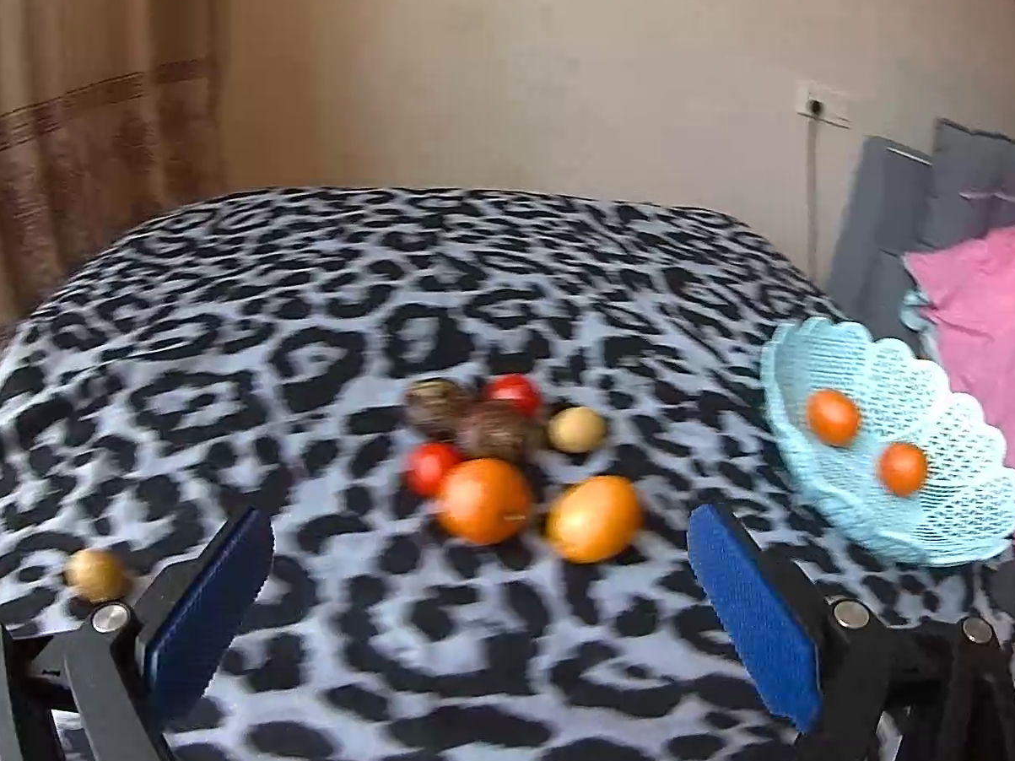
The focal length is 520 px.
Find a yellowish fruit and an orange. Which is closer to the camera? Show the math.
Yellowish fruit: pixel (576, 432), depth ≈ 27.8 cm
Orange: pixel (483, 496), depth ≈ 22.1 cm
Compare the depths: 22.1 < 27.8
Closer to the camera: orange
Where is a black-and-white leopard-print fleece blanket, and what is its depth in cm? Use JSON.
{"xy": [422, 714], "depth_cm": 16.5}
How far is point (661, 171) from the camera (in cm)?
118.9
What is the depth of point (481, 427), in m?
0.265
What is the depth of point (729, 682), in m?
0.176
